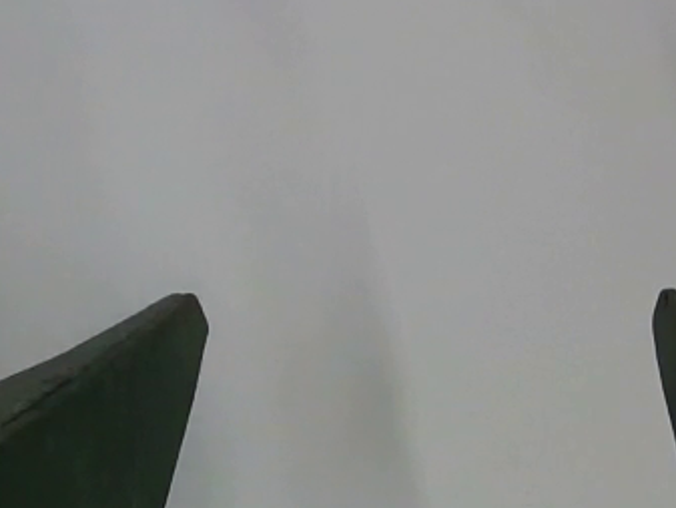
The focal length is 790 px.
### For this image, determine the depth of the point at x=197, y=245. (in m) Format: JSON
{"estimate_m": 0.272}

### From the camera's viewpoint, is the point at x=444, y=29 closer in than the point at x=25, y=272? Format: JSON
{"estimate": false}

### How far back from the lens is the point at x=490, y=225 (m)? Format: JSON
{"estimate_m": 0.301}

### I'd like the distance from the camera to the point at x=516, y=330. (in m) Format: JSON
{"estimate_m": 0.291}

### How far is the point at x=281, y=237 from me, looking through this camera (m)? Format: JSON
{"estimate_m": 0.280}

